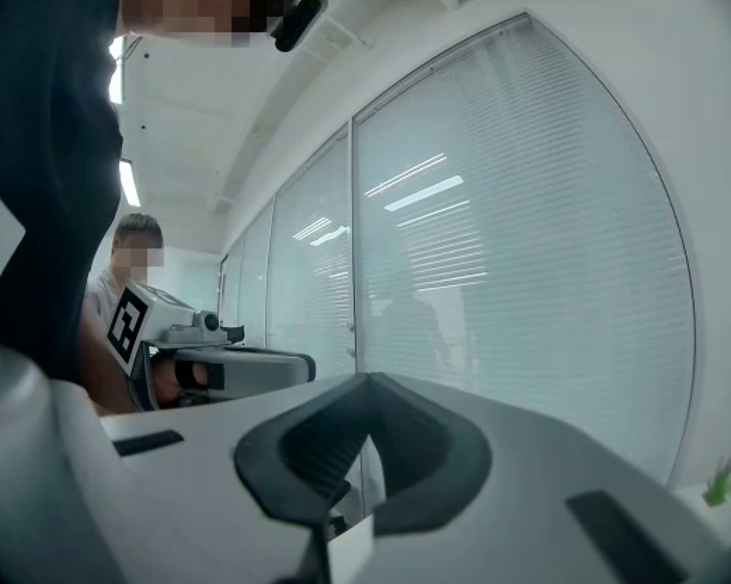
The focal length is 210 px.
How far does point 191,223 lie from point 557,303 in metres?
5.38

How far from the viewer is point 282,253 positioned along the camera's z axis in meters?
1.50

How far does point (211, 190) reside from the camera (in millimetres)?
3103

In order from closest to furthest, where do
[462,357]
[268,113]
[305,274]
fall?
[462,357] → [305,274] → [268,113]

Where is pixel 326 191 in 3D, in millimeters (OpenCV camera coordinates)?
(-232, -582, 1135)

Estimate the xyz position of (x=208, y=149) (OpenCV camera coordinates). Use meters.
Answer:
(-2.274, -1.977, 2.204)

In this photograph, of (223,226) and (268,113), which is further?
(223,226)

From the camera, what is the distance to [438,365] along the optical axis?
63.9 centimetres

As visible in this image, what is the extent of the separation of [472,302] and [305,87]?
2.53m

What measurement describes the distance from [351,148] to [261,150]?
2.33m

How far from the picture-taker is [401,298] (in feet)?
2.45

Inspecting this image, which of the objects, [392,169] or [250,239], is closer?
[392,169]

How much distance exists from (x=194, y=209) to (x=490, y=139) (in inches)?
205.82

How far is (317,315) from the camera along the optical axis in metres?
1.10

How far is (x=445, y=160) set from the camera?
63.4 centimetres

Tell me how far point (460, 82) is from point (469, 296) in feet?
2.79

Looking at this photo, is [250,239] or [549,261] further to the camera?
[250,239]

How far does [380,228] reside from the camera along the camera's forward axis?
2.738ft

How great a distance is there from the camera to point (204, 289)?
12.537 ft

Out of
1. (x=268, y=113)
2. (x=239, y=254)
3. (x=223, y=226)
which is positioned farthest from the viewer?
(x=223, y=226)

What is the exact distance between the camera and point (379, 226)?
2.749 ft

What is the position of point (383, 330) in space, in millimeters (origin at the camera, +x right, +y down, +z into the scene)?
(69, 147, 797)

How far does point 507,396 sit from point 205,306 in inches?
195.32
